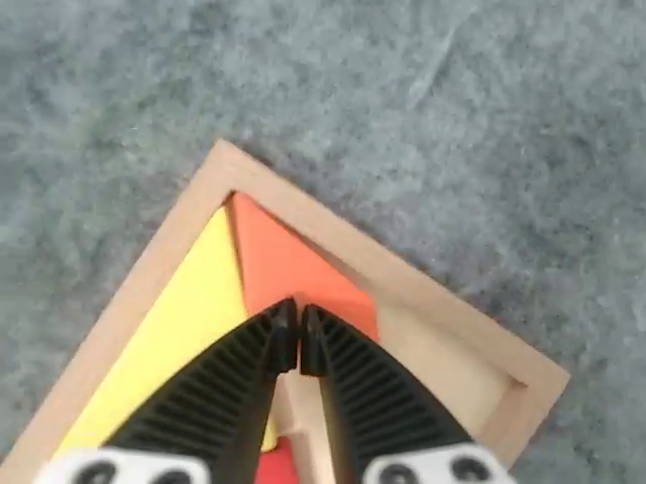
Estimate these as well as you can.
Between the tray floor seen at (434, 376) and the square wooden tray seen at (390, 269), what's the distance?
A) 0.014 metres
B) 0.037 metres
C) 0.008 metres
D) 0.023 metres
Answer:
B)
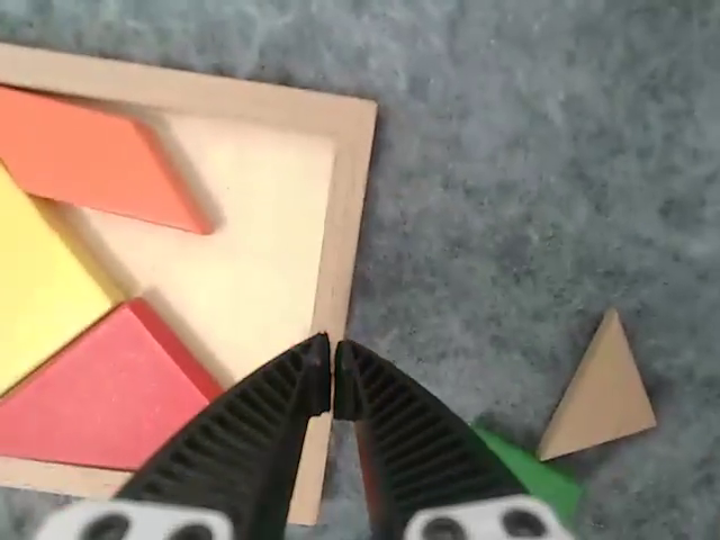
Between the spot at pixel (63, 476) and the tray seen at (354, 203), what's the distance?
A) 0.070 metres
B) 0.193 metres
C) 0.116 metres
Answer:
C)
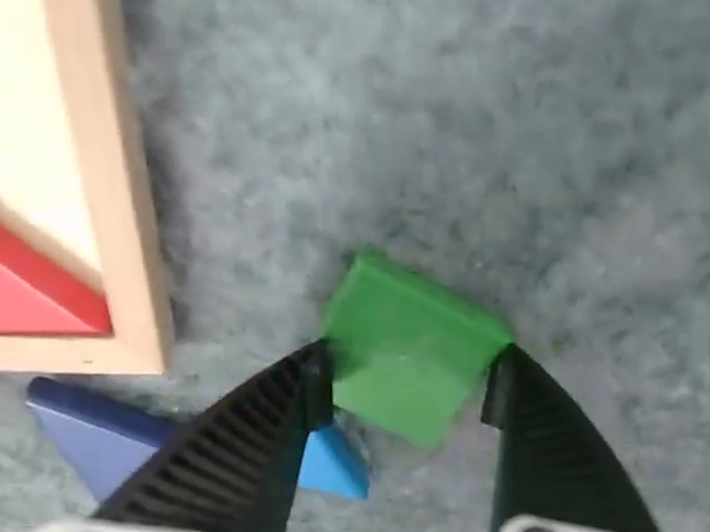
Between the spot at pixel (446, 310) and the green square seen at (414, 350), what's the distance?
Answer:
0.012 metres
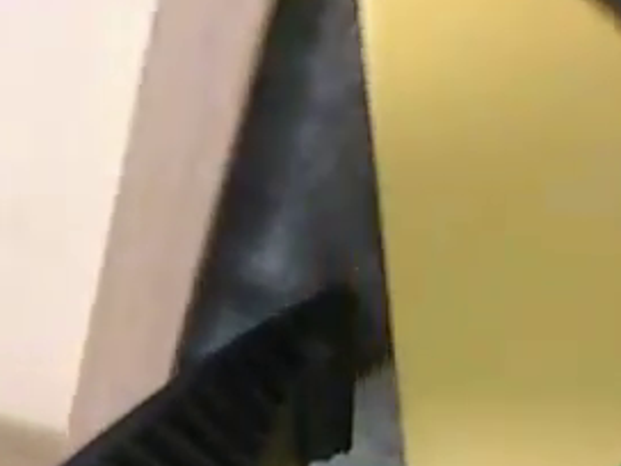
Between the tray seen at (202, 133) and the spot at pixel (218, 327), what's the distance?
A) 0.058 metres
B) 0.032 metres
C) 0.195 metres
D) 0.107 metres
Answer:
B)
